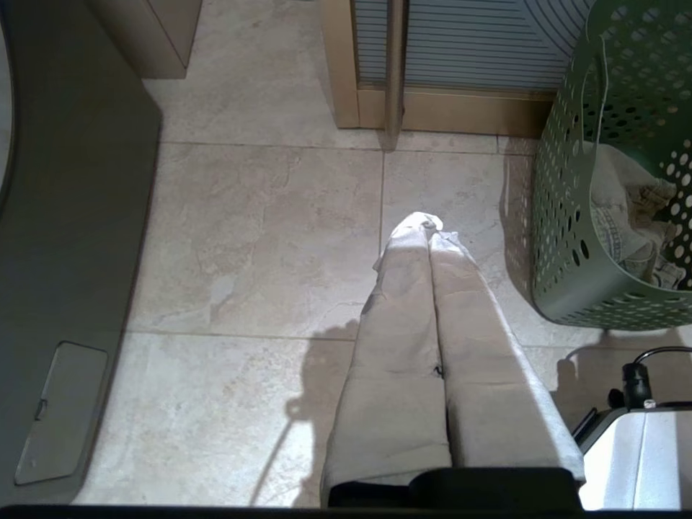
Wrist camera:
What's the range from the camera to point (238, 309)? Depth: 775 mm.
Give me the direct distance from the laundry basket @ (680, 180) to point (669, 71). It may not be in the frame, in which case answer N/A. Around 170 mm, point to point.
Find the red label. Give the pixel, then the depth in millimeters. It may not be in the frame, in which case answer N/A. N/A
